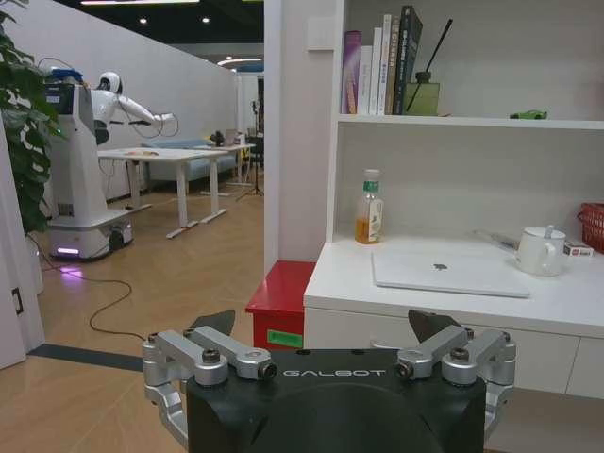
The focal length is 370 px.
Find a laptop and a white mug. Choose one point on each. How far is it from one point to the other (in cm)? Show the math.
Laptop: at (462, 274), depth ≈ 81.9 cm
White mug: at (540, 255), depth ≈ 83.0 cm
Difference across the image ≈ 18.6 cm
Depth difference = 83.0 − 81.9 = 1.1 cm
Straight-line distance = √(difference across the image² + depth difference²) = √(18.6² + 1.1²) = 18.6 cm
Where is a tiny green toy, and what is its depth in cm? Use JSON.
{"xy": [531, 113], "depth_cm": 92.3}
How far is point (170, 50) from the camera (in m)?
5.558
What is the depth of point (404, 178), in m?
1.188
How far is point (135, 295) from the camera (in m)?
2.338
